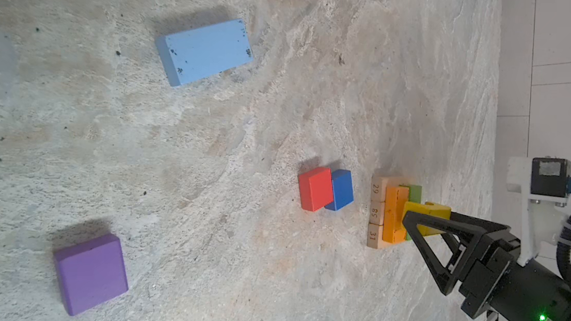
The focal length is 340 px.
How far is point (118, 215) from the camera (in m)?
0.206
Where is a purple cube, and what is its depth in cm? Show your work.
Location: (89, 263)
Endpoints: (82, 243), (102, 302)
Size in the image = sqrt((102 - 82)^2 + (302 - 243)^2) = 62 px
True size: about 3.2 cm
Depth = focal length * true size / size in the image = 340 * 3.2 / 62 = 17.5 cm
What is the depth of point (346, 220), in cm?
36.7
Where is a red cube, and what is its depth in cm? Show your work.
Location: (316, 180)
Endpoints: (314, 169), (318, 209)
Size in the image = sqrt((318 - 314)^2 + (209 - 169)^2) = 40 px
True size: about 3.4 cm
Depth = focal length * true size / size in the image = 340 * 3.4 / 40 = 28.9 cm
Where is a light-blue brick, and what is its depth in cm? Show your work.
Location: (199, 53)
Endpoints: (162, 63), (248, 41)
Size in the image = sqrt((248 - 162)^2 + (63 - 41)^2) = 89 px
True size: about 6.0 cm
Depth = focal length * true size / size in the image = 340 * 6.0 / 89 = 22.9 cm
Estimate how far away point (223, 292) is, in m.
0.262
